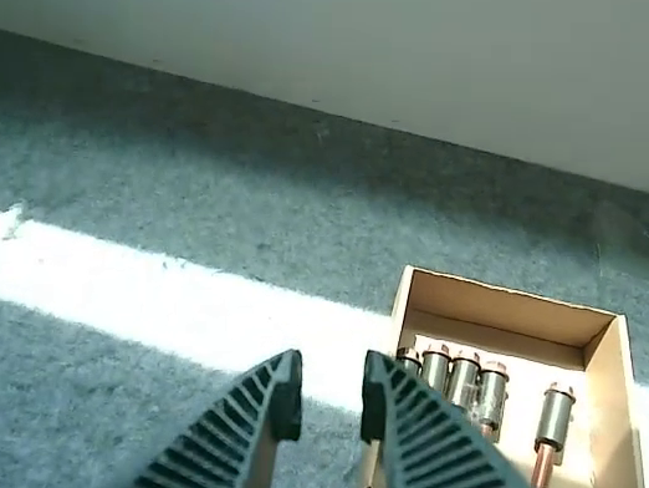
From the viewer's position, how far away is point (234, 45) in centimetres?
52.1

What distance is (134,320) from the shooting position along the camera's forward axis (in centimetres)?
39.3

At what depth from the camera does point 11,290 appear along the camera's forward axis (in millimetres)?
400

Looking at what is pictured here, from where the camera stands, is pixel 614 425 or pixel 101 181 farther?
pixel 101 181

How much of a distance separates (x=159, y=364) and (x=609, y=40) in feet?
1.32

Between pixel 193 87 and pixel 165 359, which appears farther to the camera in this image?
pixel 193 87

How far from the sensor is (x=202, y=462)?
0.09 m

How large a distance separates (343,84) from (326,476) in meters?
0.34

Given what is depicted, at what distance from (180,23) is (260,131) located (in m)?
0.12

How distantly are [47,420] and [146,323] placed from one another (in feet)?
0.27

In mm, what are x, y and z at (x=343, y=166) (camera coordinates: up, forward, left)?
(70, 504, -17)

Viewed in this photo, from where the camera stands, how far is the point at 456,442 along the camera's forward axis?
94mm

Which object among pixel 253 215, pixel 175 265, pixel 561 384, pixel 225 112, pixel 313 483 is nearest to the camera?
pixel 313 483

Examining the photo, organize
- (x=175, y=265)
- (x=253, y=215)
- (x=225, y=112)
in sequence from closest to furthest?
(x=175, y=265)
(x=253, y=215)
(x=225, y=112)

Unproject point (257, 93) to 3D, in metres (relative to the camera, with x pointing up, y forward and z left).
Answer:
(0.146, 0.555, 0.065)

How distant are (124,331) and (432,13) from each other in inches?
13.07

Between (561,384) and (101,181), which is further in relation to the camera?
(101,181)

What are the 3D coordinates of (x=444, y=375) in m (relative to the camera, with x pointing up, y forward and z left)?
(-0.087, 0.365, -0.079)

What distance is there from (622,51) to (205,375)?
389mm

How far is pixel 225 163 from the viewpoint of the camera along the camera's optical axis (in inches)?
19.45

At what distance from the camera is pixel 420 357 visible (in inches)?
15.21

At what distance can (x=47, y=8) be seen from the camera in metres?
0.55

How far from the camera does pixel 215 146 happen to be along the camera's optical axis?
50.6cm
